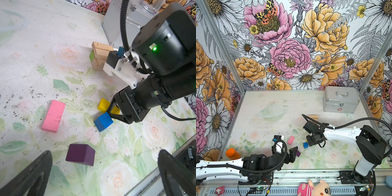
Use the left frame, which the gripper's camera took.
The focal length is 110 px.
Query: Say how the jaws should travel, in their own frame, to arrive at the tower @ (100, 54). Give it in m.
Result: 0.012 left, then 0.039 up, then 0.283 forward
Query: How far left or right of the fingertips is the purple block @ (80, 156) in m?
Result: 0.047 left
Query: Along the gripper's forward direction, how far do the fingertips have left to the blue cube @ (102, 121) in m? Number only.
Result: 0.142
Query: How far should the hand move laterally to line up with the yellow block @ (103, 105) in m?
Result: 0.004 left
